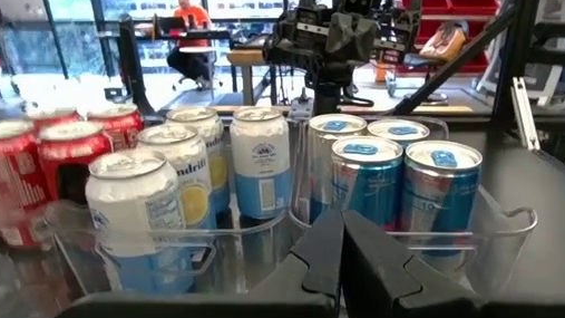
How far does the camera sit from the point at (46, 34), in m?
3.720 m.
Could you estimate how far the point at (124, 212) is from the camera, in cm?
24.7 cm.
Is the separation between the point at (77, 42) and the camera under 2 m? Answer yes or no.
No.
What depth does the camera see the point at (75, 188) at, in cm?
31.4 cm.
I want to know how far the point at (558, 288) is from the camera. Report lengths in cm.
27.5 cm.
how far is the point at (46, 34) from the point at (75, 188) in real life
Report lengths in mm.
4220 mm.
